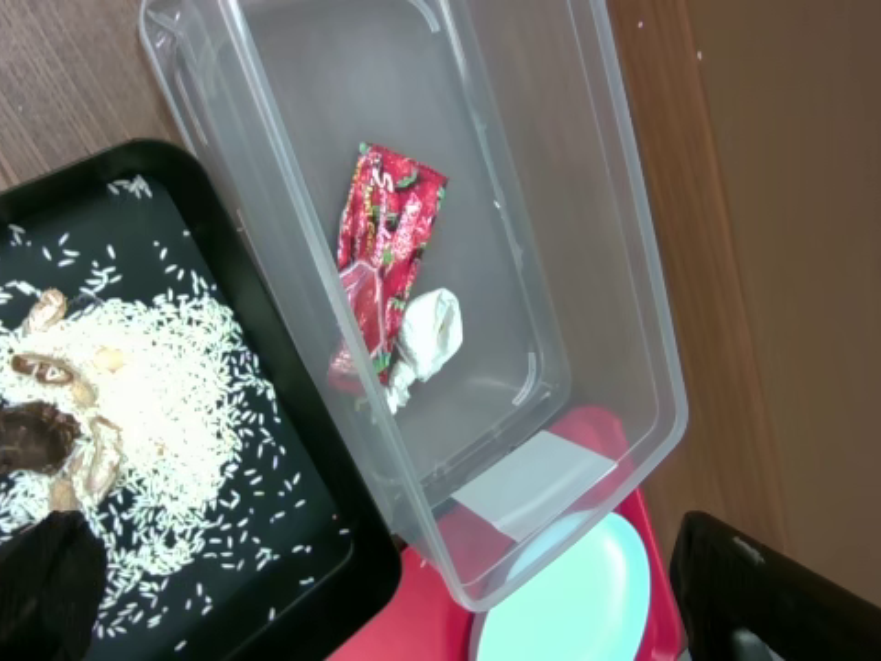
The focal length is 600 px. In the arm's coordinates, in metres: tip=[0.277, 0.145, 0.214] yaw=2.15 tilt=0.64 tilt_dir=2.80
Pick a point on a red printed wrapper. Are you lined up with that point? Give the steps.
Red printed wrapper: at (397, 186)
Where the gripper would land if lowered straight down: (151, 364)
Error right in the picture ≈ 0.129 m
Error up in the picture ≈ 0.093 m
Picture right, in the arm's axes = (cos(yaw), sin(yaw)) = (cos(2.15), sin(2.15)) = (-0.547, 0.837)
Picture up, in the arm's axes = (-sin(yaw), cos(yaw)) = (-0.837, -0.547)
Move = error right * picture right + error up * picture up = 0.129 * (-0.547, 0.837) + 0.093 * (-0.837, -0.547) = (-0.148, 0.057) m
Goal = tip + move = (0.277, 0.145) + (-0.148, 0.057) = (0.129, 0.202) m
Length of the move = sqrt((-0.148)^2 + 0.057^2) = 0.159 m
Lined up (within 0.02 m)? 0.159 >= 0.02, so no
